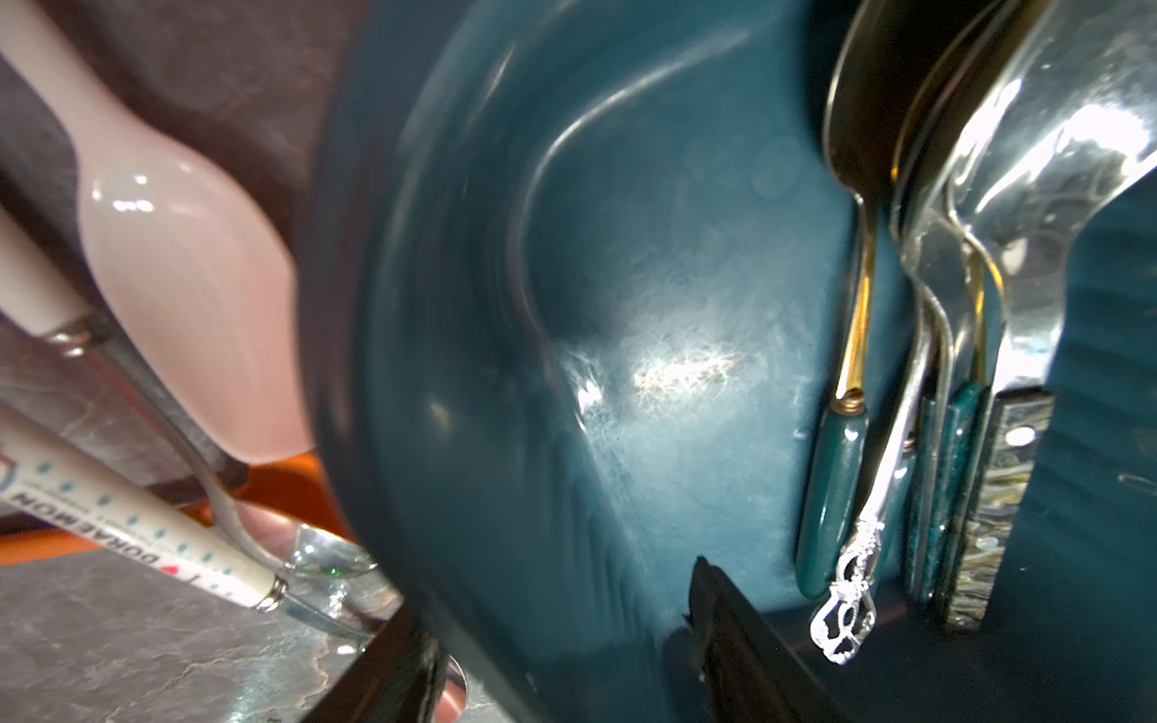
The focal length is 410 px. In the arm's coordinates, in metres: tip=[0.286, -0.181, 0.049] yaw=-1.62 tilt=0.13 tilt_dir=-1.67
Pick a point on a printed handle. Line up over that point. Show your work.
Printed handle: at (166, 546)
Where the gripper would land: (559, 477)
Error right in the picture ≈ -0.096 m
Error up in the picture ≈ 0.006 m, after correcting for the viewing angle (in raw pixels, the point is below the landing spot)
Picture right, in the arm's axes = (cos(yaw), sin(yaw)) = (cos(-1.62), sin(-1.62)) = (-0.049, -0.999)
Picture up, in the arm's axes = (-sin(yaw), cos(yaw)) = (0.999, -0.049)
Move = error right × picture right + error up × picture up = -0.096 × (-0.049, -0.999) + 0.006 × (0.999, -0.049) = (0.011, 0.096) m
New position = tip + move = (0.286, -0.181) + (0.011, 0.096) = (0.297, -0.085) m
Length of the move = √(0.011² + 0.096²) = 0.097 m
Lined up before the move (within 0.02 m)? 0.097 ≥ 0.02, so no
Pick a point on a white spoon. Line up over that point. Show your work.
White spoon: at (190, 264)
Where the gripper would land: (559, 477)
Error right in the picture ≈ -0.070 m
Error up in the picture ≈ 0.069 m
Picture right, in the arm's axes = (cos(yaw), sin(yaw)) = (cos(-1.62), sin(-1.62)) = (-0.049, -0.999)
Picture up, in the arm's axes = (-sin(yaw), cos(yaw)) = (0.999, -0.049)
Move = error right × picture right + error up × picture up = -0.070 × (-0.049, -0.999) + 0.069 × (0.999, -0.049) = (0.072, 0.067) m
New position = tip + move = (0.286, -0.181) + (0.072, 0.067) = (0.358, -0.114) m
Length of the move = √(0.072² + 0.067²) = 0.098 m
Lined up before the move (within 0.02 m)? 0.098 ≥ 0.02, so no
